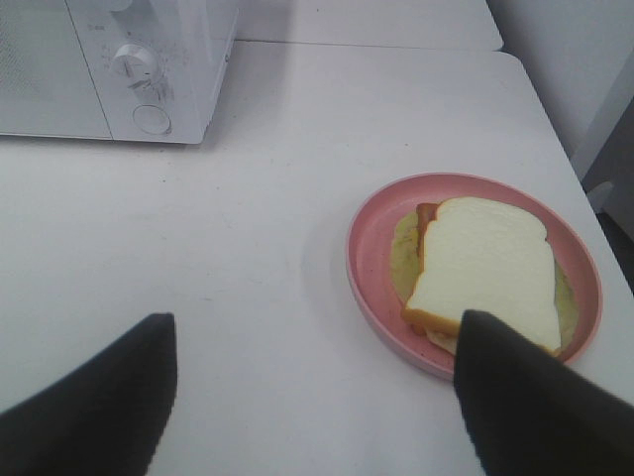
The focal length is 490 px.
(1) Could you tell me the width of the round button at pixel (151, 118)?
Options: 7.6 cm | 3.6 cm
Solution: 3.6 cm
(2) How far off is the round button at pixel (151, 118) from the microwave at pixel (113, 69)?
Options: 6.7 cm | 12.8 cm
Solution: 6.7 cm
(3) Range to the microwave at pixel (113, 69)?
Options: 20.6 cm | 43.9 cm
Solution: 43.9 cm
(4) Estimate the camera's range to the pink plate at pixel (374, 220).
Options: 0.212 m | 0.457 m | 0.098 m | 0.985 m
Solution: 0.457 m
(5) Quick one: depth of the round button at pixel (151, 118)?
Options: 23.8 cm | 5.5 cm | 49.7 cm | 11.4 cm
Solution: 49.7 cm
